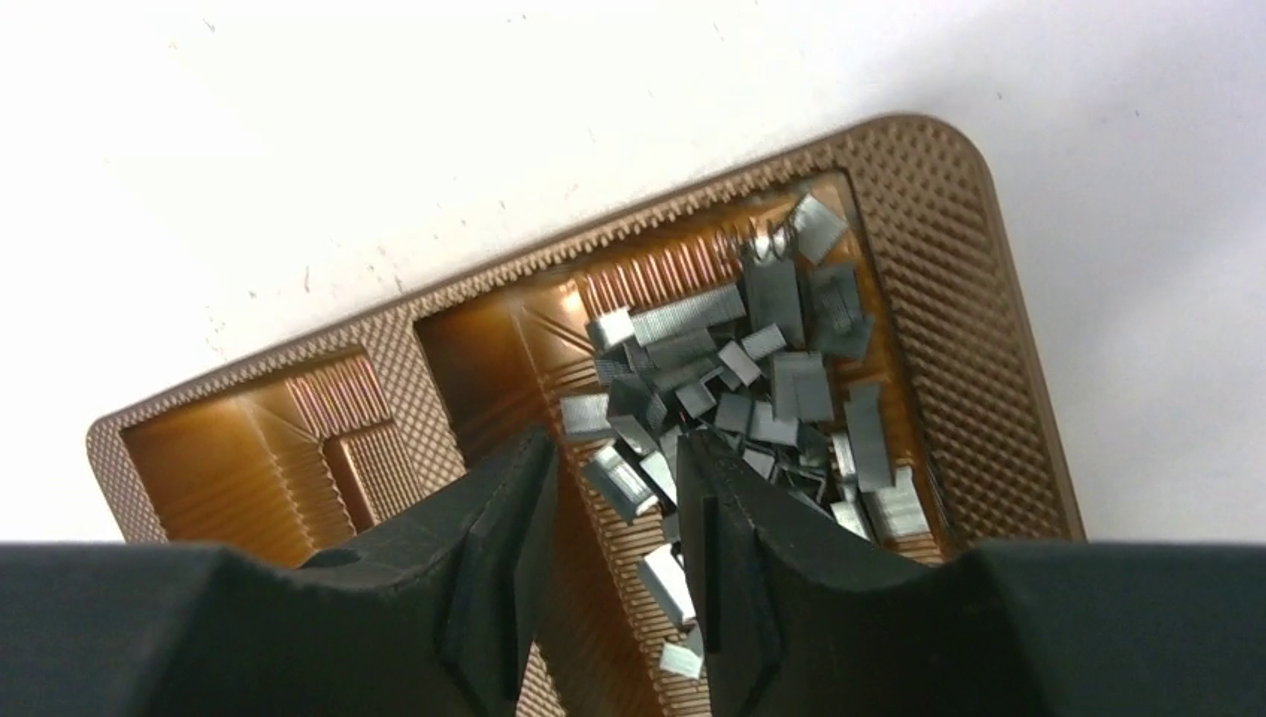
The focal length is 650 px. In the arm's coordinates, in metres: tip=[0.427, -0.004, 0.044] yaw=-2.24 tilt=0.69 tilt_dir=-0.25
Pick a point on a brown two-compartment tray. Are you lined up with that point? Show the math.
Brown two-compartment tray: at (282, 451)
Where the gripper would land if lowered vertically: (643, 407)
Error right in the image ≈ -0.131 m
Error up in the image ≈ -0.033 m
Image right, in the arm's axes = (cos(yaw), sin(yaw)) = (cos(-2.24), sin(-2.24)) = (-0.620, -0.784)
Image up, in the arm's axes = (-sin(yaw), cos(yaw)) = (0.784, -0.620)
Move = error right × image right + error up × image up = -0.131 × (-0.620, -0.784) + (-0.033) × (0.784, -0.620) = (0.055, 0.123) m
New position = tip + move = (0.427, -0.004) + (0.055, 0.123) = (0.482, 0.119) m
Length of the move = √(0.055² + 0.123²) = 0.135 m
Lined up (within 0.02 m)? 0.135 ≥ 0.02, so no
